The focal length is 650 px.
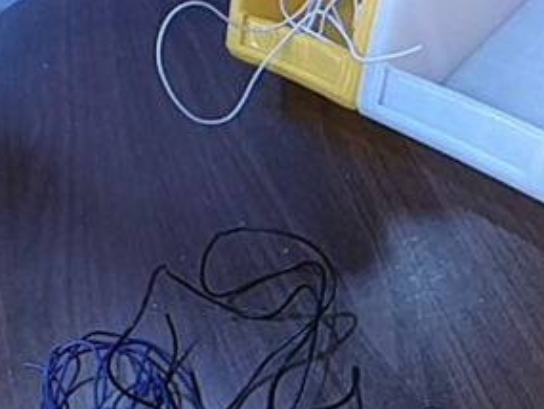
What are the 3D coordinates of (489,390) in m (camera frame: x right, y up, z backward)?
(0.088, -0.077, -0.247)

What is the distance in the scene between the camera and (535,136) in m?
0.259

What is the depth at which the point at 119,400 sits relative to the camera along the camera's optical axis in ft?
1.045

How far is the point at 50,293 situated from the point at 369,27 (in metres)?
0.244

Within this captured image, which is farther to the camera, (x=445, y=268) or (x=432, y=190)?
(x=432, y=190)

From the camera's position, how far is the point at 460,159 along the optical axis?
0.292 metres

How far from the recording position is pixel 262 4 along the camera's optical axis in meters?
0.400

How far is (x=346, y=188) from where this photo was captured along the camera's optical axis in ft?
1.124

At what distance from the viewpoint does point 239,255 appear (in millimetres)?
344

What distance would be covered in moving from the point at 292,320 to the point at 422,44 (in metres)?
0.157

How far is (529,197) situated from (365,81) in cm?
10.1

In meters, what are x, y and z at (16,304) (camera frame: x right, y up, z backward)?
(-0.167, -0.061, -0.396)

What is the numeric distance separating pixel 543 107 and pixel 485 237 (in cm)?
8.5

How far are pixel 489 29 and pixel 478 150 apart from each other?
4.69 inches

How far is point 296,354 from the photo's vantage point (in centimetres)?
29.5

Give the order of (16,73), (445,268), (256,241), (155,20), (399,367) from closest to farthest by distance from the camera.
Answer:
(399,367) < (445,268) < (256,241) < (155,20) < (16,73)

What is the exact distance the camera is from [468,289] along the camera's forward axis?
10.97 inches

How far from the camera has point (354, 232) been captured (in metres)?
0.323

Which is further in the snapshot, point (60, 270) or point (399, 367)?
point (60, 270)

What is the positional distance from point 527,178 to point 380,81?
9.3 cm

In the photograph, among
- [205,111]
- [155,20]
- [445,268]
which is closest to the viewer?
[445,268]

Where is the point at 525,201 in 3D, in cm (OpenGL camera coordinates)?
(12.1, 0.2, -29.3)

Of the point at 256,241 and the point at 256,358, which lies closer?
the point at 256,358
